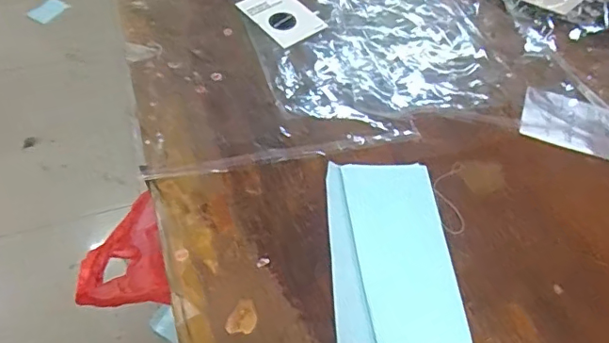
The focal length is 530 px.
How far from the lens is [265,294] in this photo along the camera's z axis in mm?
378

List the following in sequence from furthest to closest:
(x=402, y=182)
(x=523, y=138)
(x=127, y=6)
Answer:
(x=127, y=6) > (x=523, y=138) > (x=402, y=182)

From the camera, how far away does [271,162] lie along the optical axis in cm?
45.2

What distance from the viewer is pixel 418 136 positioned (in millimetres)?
472

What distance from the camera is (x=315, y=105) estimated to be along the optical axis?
49.5 cm

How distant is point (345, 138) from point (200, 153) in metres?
0.129

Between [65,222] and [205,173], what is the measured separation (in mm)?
969

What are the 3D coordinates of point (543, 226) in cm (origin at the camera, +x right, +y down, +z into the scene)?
(19.4, 4.4, 43.0)

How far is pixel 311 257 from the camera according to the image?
0.396 meters

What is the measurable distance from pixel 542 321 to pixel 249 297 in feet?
0.687

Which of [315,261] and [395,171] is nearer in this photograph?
[315,261]

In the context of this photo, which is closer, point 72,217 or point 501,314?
point 501,314

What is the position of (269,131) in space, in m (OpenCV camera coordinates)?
(-0.031, -0.036, 0.472)

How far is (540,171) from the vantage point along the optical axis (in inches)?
18.29

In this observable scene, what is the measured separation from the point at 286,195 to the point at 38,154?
116.6cm

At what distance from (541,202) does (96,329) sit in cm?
93.8

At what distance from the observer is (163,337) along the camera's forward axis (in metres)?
1.085

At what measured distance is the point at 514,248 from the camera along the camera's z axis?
0.417 m

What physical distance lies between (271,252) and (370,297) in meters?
0.080

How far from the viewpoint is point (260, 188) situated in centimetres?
43.6

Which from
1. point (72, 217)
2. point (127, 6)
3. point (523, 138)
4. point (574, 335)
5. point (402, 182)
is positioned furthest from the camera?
point (72, 217)

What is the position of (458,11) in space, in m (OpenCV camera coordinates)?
(0.179, -0.185, 0.609)

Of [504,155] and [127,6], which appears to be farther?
[127,6]
